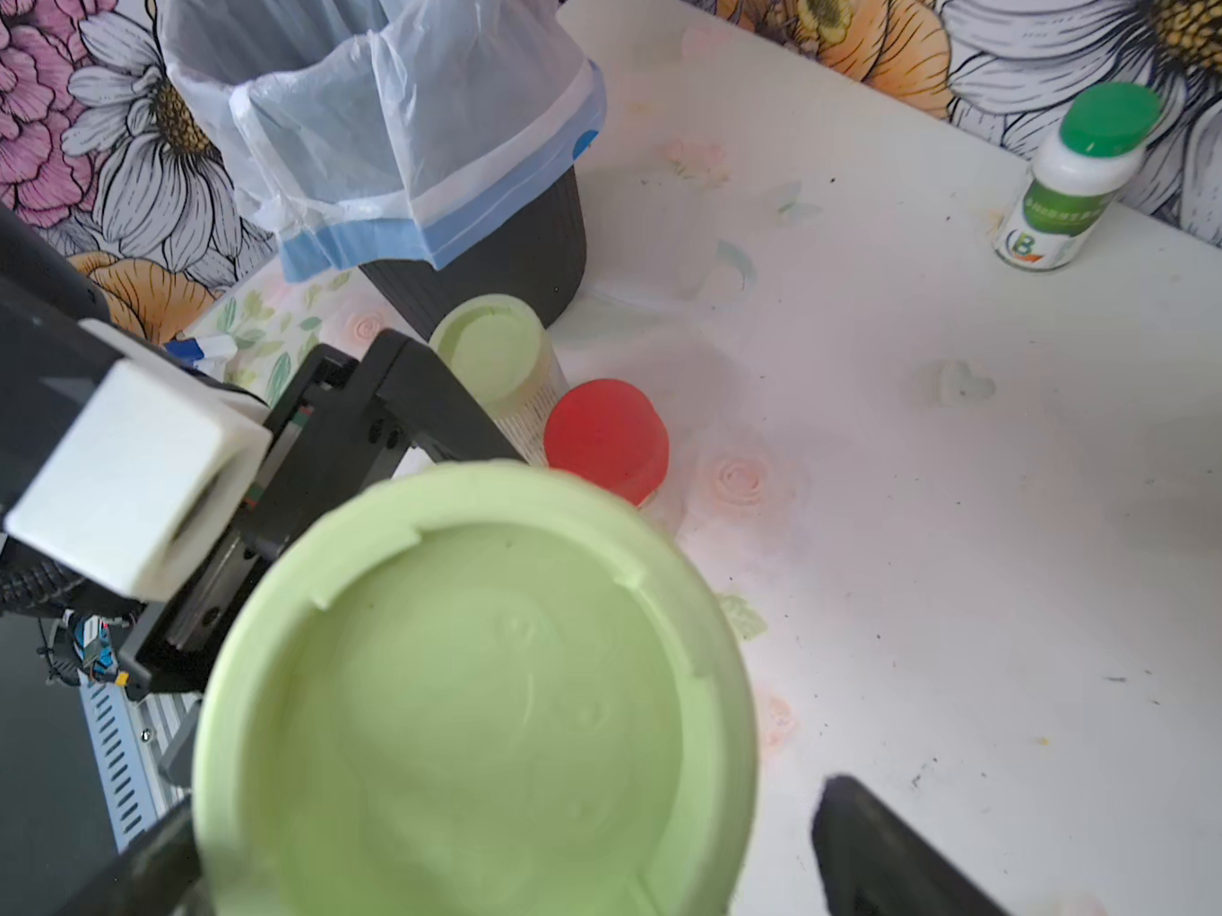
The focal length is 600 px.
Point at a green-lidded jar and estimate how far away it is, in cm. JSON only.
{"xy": [1090, 155], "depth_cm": 35.1}
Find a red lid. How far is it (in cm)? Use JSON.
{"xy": [606, 439], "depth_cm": 33.6}
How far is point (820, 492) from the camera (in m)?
0.415
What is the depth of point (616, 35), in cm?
64.9
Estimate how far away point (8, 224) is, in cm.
15.6
